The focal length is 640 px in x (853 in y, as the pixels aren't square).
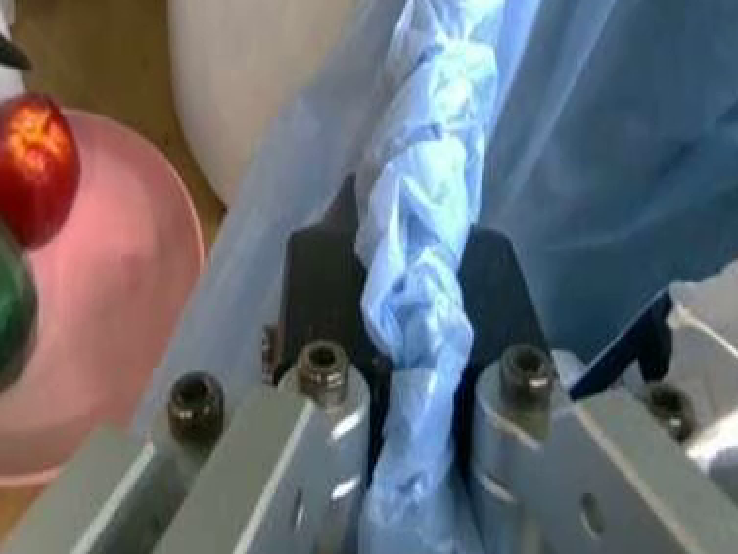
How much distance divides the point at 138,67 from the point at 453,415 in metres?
0.505

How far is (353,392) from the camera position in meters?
0.098

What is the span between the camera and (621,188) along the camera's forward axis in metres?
0.232

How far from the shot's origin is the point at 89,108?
0.507 meters

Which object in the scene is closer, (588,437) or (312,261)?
(588,437)

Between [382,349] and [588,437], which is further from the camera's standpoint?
[382,349]

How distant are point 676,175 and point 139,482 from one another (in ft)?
0.670

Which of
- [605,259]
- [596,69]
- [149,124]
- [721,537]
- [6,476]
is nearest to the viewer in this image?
[721,537]

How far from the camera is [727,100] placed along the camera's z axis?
0.207 meters

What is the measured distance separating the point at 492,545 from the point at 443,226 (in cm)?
3.8

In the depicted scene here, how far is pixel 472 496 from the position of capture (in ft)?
0.339

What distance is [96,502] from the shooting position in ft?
0.246

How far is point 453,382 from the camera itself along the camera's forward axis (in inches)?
3.87

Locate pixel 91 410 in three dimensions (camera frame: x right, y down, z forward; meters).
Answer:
(-0.181, 0.065, 0.408)

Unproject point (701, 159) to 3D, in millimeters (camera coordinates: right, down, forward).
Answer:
(113, -30, 220)

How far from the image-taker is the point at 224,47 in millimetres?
405

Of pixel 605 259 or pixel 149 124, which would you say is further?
pixel 149 124

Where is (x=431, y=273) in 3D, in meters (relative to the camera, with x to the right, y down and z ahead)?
(0.009, -0.001, 0.098)

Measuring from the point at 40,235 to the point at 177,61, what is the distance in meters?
0.139

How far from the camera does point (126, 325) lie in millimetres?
438

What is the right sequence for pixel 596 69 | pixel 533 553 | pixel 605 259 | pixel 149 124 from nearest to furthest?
pixel 533 553 < pixel 596 69 < pixel 605 259 < pixel 149 124

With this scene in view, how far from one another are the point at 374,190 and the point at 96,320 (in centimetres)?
38.4

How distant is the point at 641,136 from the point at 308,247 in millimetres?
151
